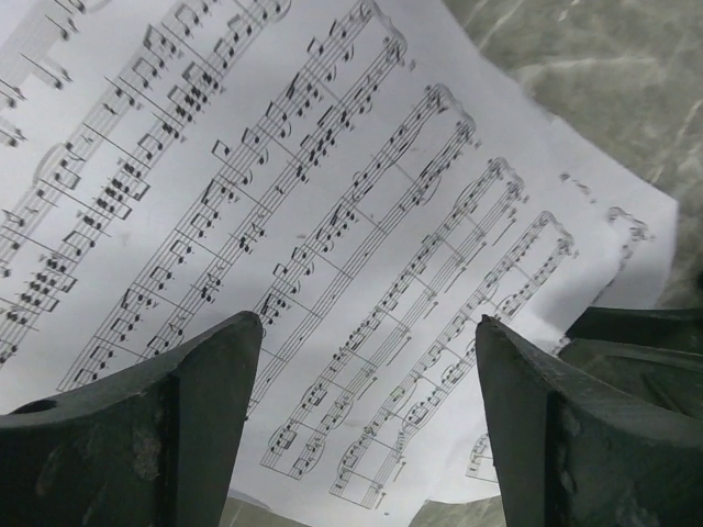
Quick one: the spot at 371,486 or the spot at 37,337, which is farther out from the camera?

the spot at 371,486

How far does the camera sit from the spot at 449,391? Measure in centimeters. No need to be exact. Don't use digits.

twenty-five centimetres

In three-dimensional space, how far apart are the spot at 37,337 and the spot at 701,181? Measure in centimeters. No need to be exact. Don't use digits.

thirty-five centimetres

Which is further into the scene, the spot at 201,230 or the spot at 701,181?

the spot at 701,181

i need the depth for the spot at 40,32
Measure in centimeters. No need to be exact. Don't use digits.

fourteen centimetres

